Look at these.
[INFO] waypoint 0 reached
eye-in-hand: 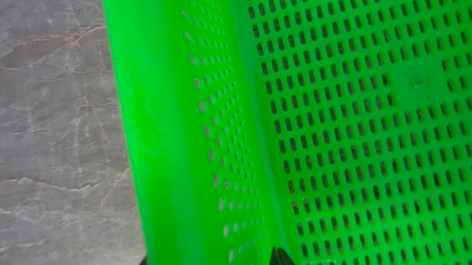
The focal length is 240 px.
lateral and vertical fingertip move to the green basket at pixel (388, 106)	right 10 cm and up 3 cm
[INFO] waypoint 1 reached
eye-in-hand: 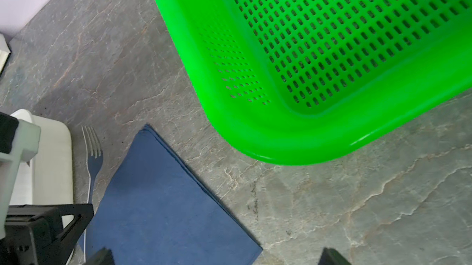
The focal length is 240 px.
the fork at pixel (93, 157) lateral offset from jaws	left 19 cm
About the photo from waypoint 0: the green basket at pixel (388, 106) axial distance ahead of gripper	7 cm
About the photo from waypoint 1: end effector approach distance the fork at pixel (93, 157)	25 cm
